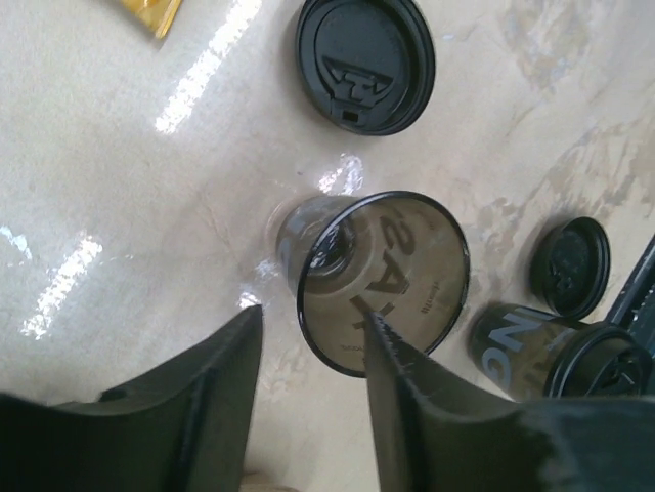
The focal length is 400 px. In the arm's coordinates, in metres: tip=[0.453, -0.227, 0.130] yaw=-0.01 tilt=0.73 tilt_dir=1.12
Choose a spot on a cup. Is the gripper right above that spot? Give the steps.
Cup: at (387, 251)
Going straight down, the gripper lands at: (296, 299)
Offset right in the picture ~ 0.075 m
Offset up in the picture ~ 0.005 m
Picture right, in the arm's axes = (cos(yaw), sin(yaw)) = (cos(-0.01), sin(-0.01)) = (1.000, -0.010)
Picture up, in the arm's axes = (-sin(yaw), cos(yaw)) = (0.010, 1.000)
Move = offset right * picture right + offset up * picture up = 0.075 * (1.000, -0.010) + 0.005 * (0.010, 1.000) = (0.075, 0.004) m
Target = tip + move = (0.453, -0.227) + (0.075, 0.004) = (0.528, -0.223) m
Length of the move = sqrt(0.075**2 + 0.004**2) = 0.075 m
Lined up (within 0.02 m)? 0.075 >= 0.02, so no
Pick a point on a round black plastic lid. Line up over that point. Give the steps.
Round black plastic lid: at (364, 51)
Going straight down, the gripper lands at: (296, 299)
Offset right in the picture ~ 0.068 m
Offset up in the picture ~ 0.125 m
Picture right, in the arm's axes = (cos(yaw), sin(yaw)) = (cos(-0.01), sin(-0.01)) = (1.000, -0.010)
Picture up, in the arm's axes = (-sin(yaw), cos(yaw)) = (0.010, 1.000)
Move = offset right * picture right + offset up * picture up = 0.068 * (1.000, -0.010) + 0.125 * (0.010, 1.000) = (0.069, 0.124) m
Target = tip + move = (0.453, -0.227) + (0.069, 0.124) = (0.522, -0.103) m
Length of the move = sqrt(0.069**2 + 0.124**2) = 0.142 m
Lined up already (within 0.02 m)? 0.142 >= 0.02, so no
